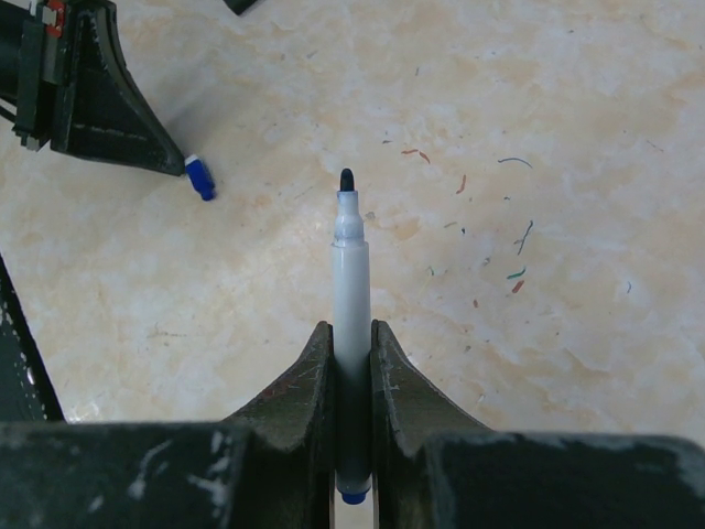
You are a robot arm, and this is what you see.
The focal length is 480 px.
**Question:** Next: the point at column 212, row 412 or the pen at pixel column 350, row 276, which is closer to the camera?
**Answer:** The pen at pixel column 350, row 276

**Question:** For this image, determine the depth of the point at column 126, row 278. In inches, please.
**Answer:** ~14.6 in

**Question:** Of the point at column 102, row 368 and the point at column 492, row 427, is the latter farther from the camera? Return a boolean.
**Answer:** False

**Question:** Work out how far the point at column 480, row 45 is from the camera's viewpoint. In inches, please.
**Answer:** ~13.7 in

